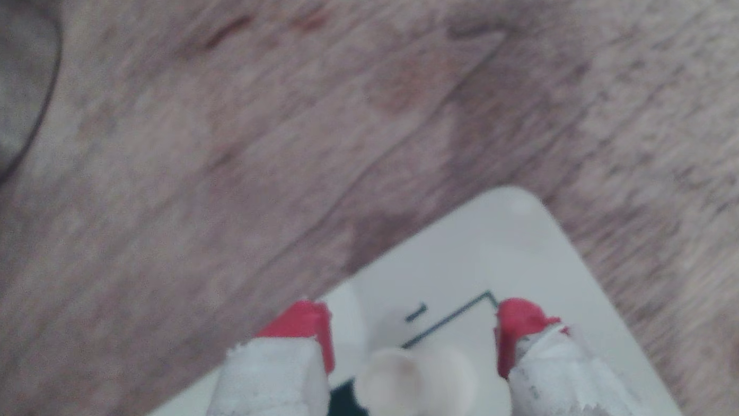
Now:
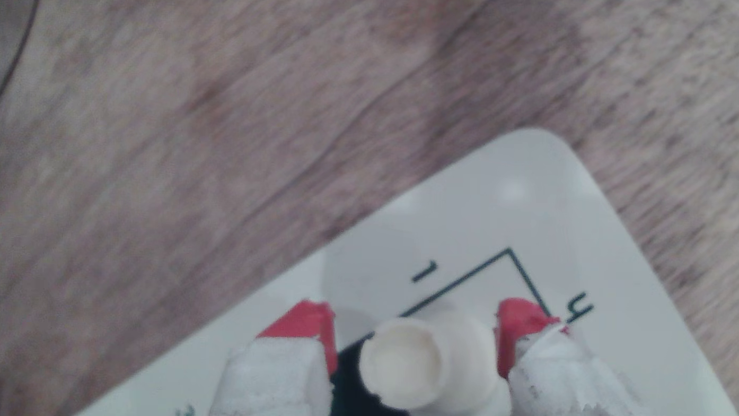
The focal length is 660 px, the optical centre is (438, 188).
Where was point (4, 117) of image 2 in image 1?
[31, 171]
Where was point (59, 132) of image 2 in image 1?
[86, 188]
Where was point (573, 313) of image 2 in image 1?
hidden
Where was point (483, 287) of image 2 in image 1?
[464, 327]
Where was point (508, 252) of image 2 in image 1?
[487, 295]
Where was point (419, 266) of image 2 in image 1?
[411, 308]
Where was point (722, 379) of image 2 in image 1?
[679, 400]
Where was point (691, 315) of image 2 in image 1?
[648, 345]
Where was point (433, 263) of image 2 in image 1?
[423, 305]
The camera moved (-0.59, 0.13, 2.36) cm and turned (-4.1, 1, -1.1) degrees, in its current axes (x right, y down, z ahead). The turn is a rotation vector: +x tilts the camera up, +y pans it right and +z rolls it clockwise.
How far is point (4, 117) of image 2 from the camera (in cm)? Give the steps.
In image 1: (31, 171)
Lens distortion: too large to triangulate
Depth ~ 21.7 cm
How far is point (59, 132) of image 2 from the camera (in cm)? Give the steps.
In image 1: (86, 188)
Lens distortion: too large to triangulate
Depth ~ 20.1 cm
